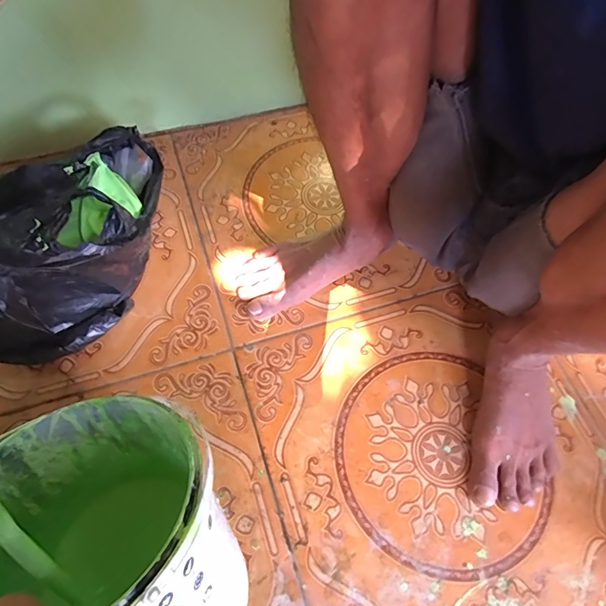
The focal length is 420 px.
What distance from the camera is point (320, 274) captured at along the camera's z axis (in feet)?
1.792

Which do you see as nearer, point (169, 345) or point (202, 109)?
point (169, 345)

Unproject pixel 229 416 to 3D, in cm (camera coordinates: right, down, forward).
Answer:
(-8.8, 13.6, 49.7)

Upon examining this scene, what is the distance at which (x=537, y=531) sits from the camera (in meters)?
0.470

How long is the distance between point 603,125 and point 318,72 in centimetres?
16.8

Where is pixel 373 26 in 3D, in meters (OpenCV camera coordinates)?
(0.040, -0.155, 0.244)

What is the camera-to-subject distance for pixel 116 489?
0.392 meters

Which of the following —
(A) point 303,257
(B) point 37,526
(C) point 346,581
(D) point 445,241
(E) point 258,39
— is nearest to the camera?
(B) point 37,526

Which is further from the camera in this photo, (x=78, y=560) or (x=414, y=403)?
(x=414, y=403)

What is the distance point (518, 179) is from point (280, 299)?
0.962 ft

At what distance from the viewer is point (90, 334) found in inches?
19.78

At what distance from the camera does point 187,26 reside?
580mm

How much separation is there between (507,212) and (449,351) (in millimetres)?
196

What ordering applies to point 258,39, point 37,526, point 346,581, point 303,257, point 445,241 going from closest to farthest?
point 37,526, point 346,581, point 445,241, point 303,257, point 258,39

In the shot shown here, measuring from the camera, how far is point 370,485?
1.561 ft

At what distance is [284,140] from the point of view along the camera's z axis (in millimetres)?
715

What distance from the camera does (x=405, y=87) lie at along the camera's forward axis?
28.3 centimetres

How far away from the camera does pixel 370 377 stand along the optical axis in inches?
21.08

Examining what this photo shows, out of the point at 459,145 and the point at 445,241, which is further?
the point at 445,241

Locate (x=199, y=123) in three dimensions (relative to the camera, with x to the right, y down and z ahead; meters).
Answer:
(-0.175, -0.302, 0.712)

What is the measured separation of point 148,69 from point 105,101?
0.085 metres

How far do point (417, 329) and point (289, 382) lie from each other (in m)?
0.187

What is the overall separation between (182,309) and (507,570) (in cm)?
47.8
